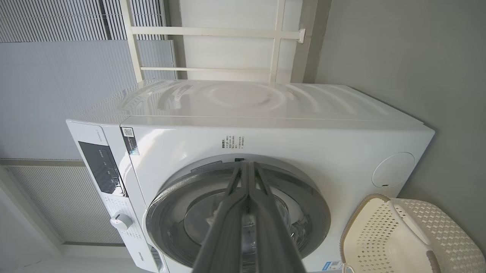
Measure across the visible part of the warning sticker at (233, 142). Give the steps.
Real size ~ 4.6 cm
Endpoints: (222, 141), (244, 143)
Size in the image = sqrt((244 - 222)**2 + (143 - 141)**2) = 22 px
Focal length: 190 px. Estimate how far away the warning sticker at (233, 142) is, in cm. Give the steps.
Distance from the camera = focal length * real size / size in the image = 190 * 4.6 / 22 = 39.7 cm
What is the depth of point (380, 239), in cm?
51.7
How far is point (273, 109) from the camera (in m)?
0.44
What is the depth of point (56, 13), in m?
1.01
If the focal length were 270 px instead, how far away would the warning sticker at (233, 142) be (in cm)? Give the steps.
Distance from the camera = focal length * real size / size in the image = 270 * 4.6 / 22 = 56.5 cm
